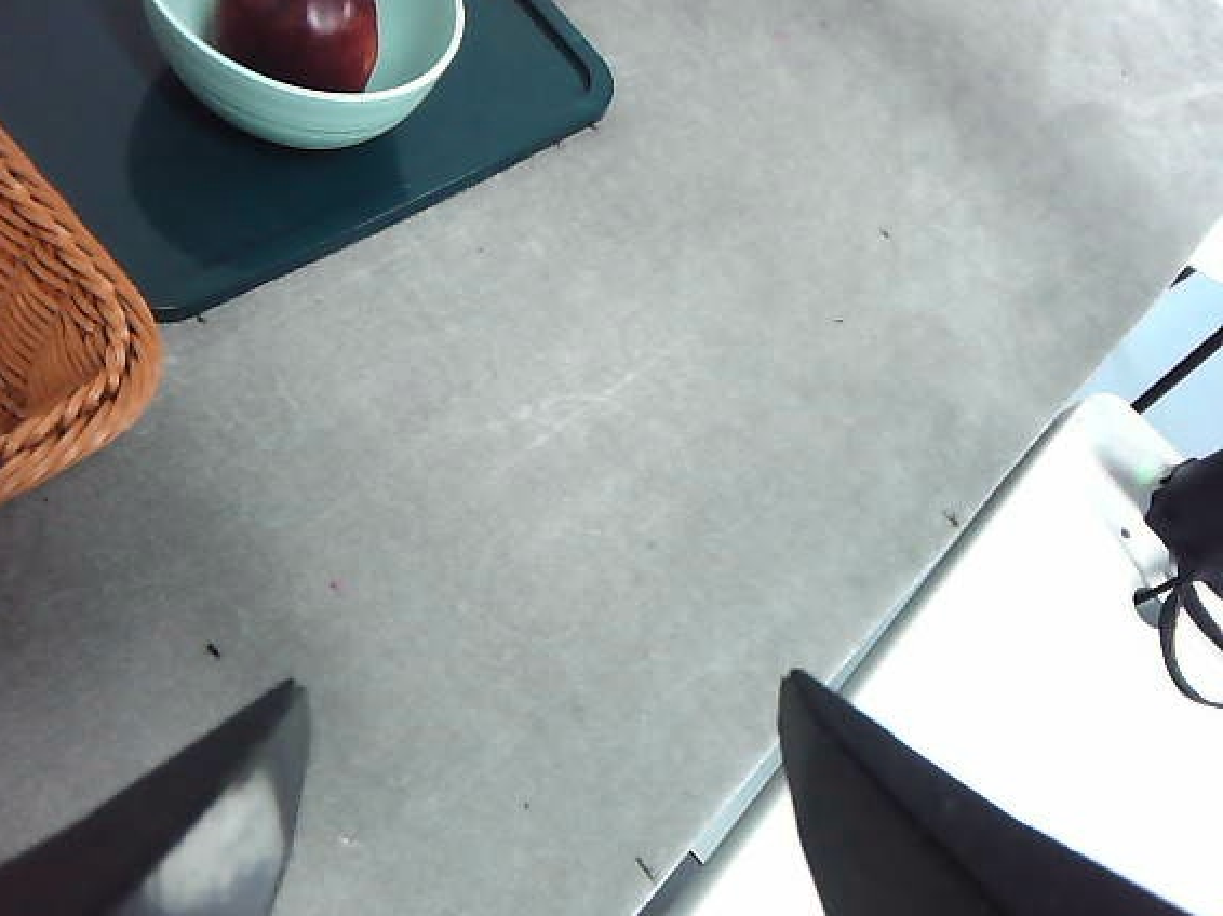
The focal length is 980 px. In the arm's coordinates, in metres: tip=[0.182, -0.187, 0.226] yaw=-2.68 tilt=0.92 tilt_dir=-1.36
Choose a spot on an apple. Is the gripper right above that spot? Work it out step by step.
Apple: at (294, 7)
Going straight down, the gripper lands at: (340, 901)
Error right in the image ≈ -0.054 m
Error up in the image ≈ 0.284 m
Image right, in the arm's axes = (cos(yaw), sin(yaw)) = (cos(-2.68), sin(-2.68)) = (-0.895, -0.445)
Image up, in the arm's axes = (-sin(yaw), cos(yaw)) = (0.445, -0.895)
Move = error right × image right + error up × image up = -0.054 × (-0.895, -0.445) + 0.284 × (0.445, -0.895) = (0.175, -0.230) m
Goal = tip + move = (0.182, -0.187) + (0.175, -0.230) = (0.357, -0.417) m
Length of the move = √(0.175² + (-0.230)²) = 0.289 m
Lined up (within 0.02 m)? 0.289 ≥ 0.02, so no
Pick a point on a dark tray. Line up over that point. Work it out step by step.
Dark tray: at (202, 208)
Going straight down, the gripper lands at: (340, 901)
Error right in the image ≈ -0.078 m
Error up in the image ≈ 0.234 m
Image right, in the arm's axes = (cos(yaw), sin(yaw)) = (cos(-2.68), sin(-2.68)) = (-0.895, -0.445)
Image up, in the arm's axes = (-sin(yaw), cos(yaw)) = (0.445, -0.895)
Move = error right × image right + error up × image up = -0.078 × (-0.895, -0.445) + 0.234 × (0.445, -0.895) = (0.174, -0.175) m
Goal = tip + move = (0.182, -0.187) + (0.174, -0.175) = (0.356, -0.362) m
Length of the move = √(0.174² + (-0.175)²) = 0.247 m
Lined up to begin with (within 0.02 m)? 0.247 ≥ 0.02, so no
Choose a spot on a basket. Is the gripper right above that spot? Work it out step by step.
Basket: at (1, 353)
Going straight down, the gripper lands at: (340, 901)
Error right in the image ≈ -0.123 m
Error up in the image ≈ 0.150 m
Image right, in the arm's axes = (cos(yaw), sin(yaw)) = (cos(-2.68), sin(-2.68)) = (-0.895, -0.445)
Image up, in the arm's axes = (-sin(yaw), cos(yaw)) = (0.445, -0.895)
Move = error right × image right + error up × image up = -0.123 × (-0.895, -0.445) + 0.150 × (0.445, -0.895) = (0.177, -0.080) m
Goal = tip + move = (0.182, -0.187) + (0.177, -0.080) = (0.359, -0.267) m
Length of the move = √(0.177² + (-0.080)²) = 0.194 m
Lined up (within 0.02 m)? 0.194 ≥ 0.02, so no
